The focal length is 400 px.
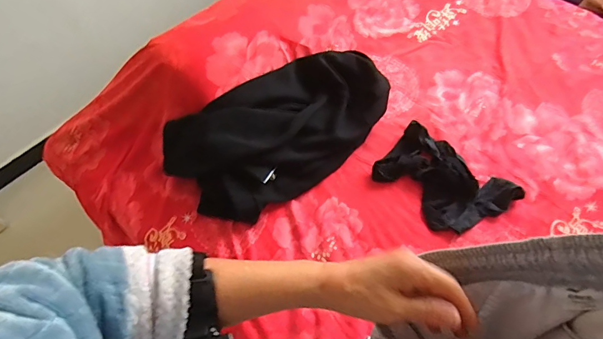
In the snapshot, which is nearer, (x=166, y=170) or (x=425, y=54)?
(x=166, y=170)

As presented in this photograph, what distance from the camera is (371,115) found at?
3.644ft

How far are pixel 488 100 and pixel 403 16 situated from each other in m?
0.468

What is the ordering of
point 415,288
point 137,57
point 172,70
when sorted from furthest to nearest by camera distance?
point 137,57
point 172,70
point 415,288

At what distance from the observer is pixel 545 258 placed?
1.076ft

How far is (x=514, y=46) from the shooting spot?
1325 millimetres

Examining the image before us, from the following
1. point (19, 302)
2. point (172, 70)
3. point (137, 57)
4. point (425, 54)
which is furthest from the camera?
point (425, 54)

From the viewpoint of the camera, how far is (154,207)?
105.0 centimetres

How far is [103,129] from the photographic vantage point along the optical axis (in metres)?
1.153

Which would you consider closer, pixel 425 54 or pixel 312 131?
pixel 312 131

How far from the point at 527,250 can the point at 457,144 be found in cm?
84.5

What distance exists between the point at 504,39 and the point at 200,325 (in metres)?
1.393

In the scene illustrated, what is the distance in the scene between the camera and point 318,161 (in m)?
1.060

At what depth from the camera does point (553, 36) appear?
1.350 metres

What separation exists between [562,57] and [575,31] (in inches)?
6.37

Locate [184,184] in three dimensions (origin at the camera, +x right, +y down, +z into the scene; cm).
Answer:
(-31.5, 4.0, 104.8)

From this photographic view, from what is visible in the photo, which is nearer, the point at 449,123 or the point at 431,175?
the point at 431,175

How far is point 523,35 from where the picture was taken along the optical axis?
1.353 meters

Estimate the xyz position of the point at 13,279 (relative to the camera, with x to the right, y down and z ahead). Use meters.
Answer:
(-0.194, 0.074, 0.259)

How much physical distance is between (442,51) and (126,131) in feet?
3.351

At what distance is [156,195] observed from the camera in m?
1.064

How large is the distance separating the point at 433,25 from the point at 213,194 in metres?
0.979

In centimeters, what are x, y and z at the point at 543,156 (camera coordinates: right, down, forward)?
(64.1, -3.5, 110.0)
